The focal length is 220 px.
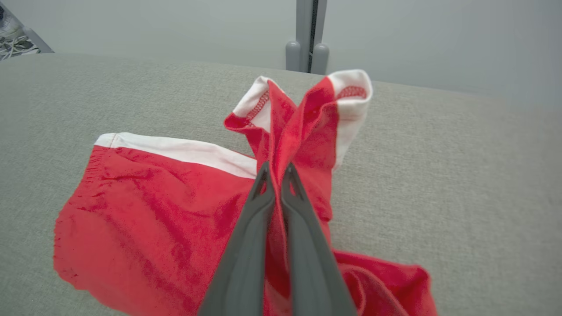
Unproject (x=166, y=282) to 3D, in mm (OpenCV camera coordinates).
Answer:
(-78, 87, 143)

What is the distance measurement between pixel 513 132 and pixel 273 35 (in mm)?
483

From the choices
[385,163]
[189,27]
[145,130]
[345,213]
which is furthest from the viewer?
[189,27]

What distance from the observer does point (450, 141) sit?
0.223m

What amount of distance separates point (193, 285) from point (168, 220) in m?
0.050

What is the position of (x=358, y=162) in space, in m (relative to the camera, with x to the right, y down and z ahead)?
(0.077, 0.006, 0.211)

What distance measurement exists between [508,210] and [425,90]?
167 millimetres

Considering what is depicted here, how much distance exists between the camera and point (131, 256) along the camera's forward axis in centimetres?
14.7

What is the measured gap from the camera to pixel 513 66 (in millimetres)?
432

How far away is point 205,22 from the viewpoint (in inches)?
20.93

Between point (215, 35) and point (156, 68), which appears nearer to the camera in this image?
point (156, 68)

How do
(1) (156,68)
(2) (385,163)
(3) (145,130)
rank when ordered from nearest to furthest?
(2) (385,163) < (3) (145,130) < (1) (156,68)

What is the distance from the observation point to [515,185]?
0.194m

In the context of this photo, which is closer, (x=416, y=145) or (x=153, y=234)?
(x=153, y=234)

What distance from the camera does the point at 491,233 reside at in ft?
0.567

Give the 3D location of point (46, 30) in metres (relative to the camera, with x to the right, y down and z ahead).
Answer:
(-0.809, -0.434, 0.684)

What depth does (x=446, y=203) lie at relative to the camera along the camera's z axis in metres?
0.187

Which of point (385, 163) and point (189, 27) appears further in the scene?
point (189, 27)

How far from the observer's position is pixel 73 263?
144 millimetres

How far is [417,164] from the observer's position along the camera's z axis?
8.20 inches

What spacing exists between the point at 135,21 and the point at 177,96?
501 mm

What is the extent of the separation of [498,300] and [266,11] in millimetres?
578

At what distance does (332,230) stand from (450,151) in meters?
0.151
